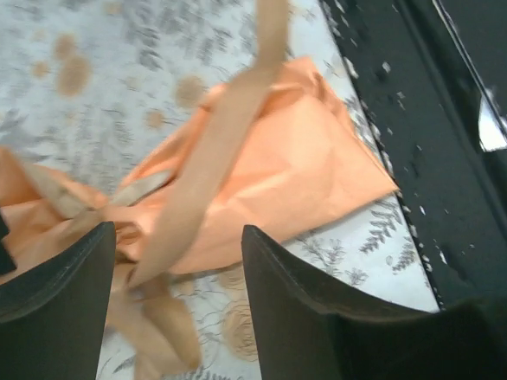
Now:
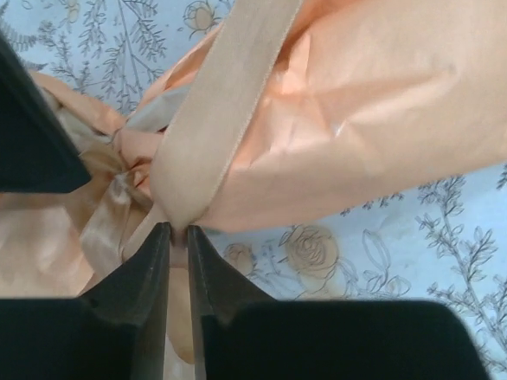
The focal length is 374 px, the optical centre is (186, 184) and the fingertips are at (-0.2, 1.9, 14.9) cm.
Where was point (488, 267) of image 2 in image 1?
[341, 266]
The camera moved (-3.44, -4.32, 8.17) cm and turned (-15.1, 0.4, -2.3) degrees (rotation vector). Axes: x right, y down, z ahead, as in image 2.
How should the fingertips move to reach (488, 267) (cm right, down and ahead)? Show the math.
In image 1: (341, 266)
Lens distortion: small
Without the rotation = (341, 266) rotated by (15.1, -0.4, 2.3) degrees = (333, 172)
Disparity in x = 333 - 488 = -155 px
Pixels from centre = 333 - 186 = 147 px
Depth = (focal length * move right - pixels from centre * move ahead) / disparity = (374 * (-3.44) - 147 * 8.17) / (-155) = (-1286.56 - 1200.99) / (-155) = -2487.55 / (-155) = 16.0 cm
Right of the camera ~ 13.1 cm
Down from the camera ~ 3.6 cm
From the fingertips = (right, down, depth) - fingertips = (13.1, 3.6, 16.0) - (-0.2, 1.9, 14.9) = (13.3, 1.7, 1.1) cm
Is that point where the fingertips would close? no
